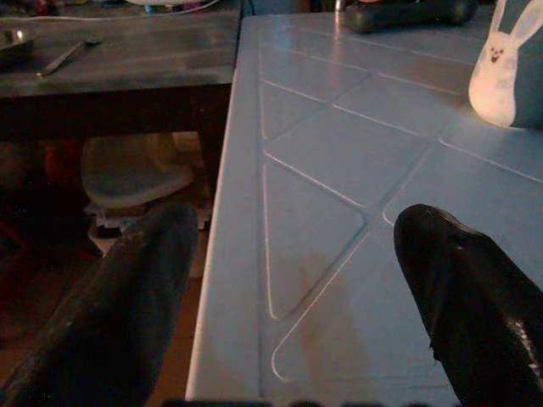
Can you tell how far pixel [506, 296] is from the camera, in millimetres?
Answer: 62 millimetres
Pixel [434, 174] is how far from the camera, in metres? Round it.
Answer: 0.23 metres
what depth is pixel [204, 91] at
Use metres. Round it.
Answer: 0.44 metres
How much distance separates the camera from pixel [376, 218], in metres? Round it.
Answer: 0.20 metres
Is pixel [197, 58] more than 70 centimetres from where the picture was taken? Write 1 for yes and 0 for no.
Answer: 0
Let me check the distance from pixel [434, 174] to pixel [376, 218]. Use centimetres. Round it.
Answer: 7 centimetres
